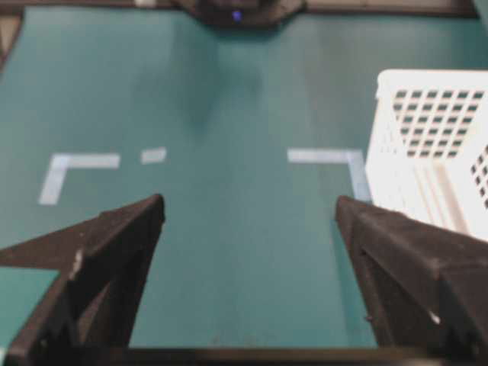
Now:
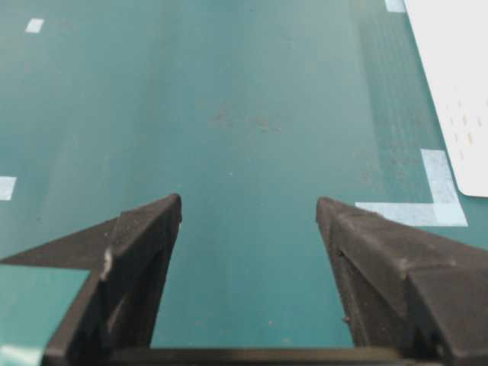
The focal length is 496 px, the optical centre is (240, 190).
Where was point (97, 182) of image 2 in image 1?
out of view
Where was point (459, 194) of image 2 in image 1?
out of view
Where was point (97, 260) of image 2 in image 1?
on the gripper
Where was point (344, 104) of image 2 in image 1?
[321, 312]
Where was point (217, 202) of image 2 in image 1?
out of view
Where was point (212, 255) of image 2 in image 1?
out of view
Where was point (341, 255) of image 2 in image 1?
on the gripper
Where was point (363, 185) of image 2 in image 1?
out of view
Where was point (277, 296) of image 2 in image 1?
out of view
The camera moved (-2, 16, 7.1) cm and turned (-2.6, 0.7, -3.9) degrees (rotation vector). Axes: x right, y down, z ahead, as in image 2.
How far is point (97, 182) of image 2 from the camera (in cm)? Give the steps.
Match in image 1: out of view, so can't triangulate
Depth ≈ 31.9 cm
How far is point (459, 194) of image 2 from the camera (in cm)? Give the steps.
Match in image 1: out of view, so can't triangulate
Depth ≈ 33.9 cm
